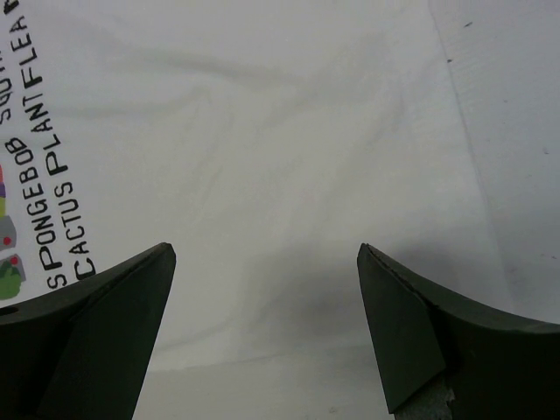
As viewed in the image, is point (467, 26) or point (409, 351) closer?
point (409, 351)

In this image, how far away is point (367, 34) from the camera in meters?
0.21

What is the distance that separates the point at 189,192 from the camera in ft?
0.82

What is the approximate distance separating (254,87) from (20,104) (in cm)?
21.2

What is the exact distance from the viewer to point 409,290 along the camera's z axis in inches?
3.70

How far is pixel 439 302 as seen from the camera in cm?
8.5

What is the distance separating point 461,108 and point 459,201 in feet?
0.18

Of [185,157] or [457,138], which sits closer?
[457,138]

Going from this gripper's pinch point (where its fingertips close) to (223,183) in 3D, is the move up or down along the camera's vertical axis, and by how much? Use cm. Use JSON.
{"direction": "up", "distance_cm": 3.9}

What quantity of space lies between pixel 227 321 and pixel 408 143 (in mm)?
172

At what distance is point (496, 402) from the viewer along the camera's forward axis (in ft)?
0.20

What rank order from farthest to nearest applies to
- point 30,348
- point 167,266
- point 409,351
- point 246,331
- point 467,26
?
point 246,331 > point 467,26 > point 167,266 > point 409,351 > point 30,348

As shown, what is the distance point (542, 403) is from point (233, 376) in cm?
23.3

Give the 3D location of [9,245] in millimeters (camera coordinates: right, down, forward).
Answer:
(-245, 27, 306)

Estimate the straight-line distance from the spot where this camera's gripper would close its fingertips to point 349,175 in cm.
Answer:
9.3

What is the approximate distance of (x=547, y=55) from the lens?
0.18 m

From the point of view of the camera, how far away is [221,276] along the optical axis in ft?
0.81

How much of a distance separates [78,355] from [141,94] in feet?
0.73

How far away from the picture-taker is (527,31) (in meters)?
0.18

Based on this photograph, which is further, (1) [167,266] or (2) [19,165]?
(2) [19,165]

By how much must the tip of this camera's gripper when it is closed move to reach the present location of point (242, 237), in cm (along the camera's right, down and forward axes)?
(-2.0, -0.1, 9.1)

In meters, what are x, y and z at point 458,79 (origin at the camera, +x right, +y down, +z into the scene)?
(0.103, -0.079, 0.196)

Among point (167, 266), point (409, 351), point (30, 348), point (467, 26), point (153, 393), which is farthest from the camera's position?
point (153, 393)

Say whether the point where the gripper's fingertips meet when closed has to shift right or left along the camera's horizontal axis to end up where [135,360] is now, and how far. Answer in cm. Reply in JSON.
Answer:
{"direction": "left", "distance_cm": 4.1}

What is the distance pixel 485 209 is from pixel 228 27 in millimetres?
201

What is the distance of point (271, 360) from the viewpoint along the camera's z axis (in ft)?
0.80

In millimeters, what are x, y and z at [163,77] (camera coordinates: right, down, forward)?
(-85, -100, 248)
